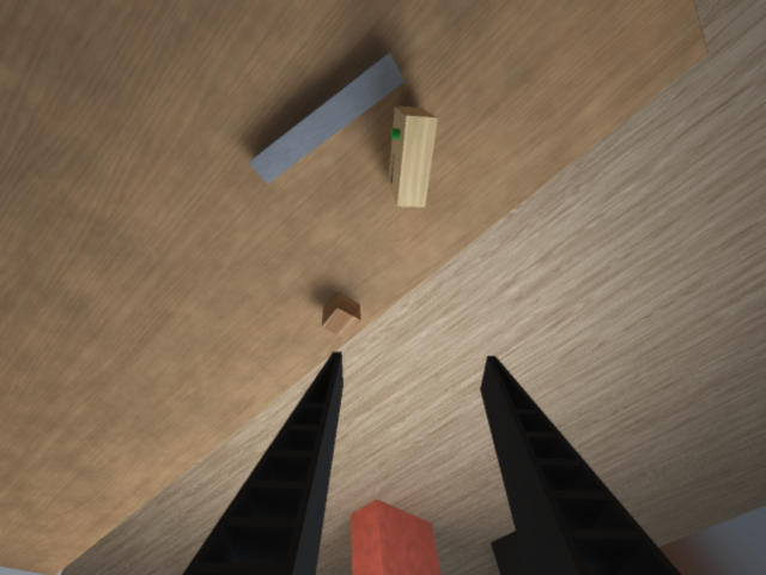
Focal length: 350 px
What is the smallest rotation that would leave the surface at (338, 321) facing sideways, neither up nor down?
90°

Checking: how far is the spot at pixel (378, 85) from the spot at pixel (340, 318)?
29.0 cm

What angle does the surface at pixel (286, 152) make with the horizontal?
0°

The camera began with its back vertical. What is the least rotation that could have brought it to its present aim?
56°

